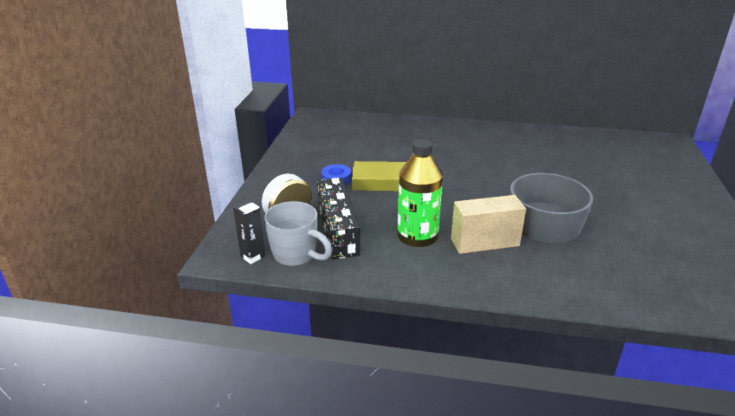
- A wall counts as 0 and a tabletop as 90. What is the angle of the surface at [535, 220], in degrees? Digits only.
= 5
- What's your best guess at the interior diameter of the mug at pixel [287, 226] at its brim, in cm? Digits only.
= 7.8
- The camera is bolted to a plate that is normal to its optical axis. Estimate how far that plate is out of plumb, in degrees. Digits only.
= 33
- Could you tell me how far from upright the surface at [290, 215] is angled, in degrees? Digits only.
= 2
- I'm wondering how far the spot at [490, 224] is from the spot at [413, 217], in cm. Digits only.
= 12.1
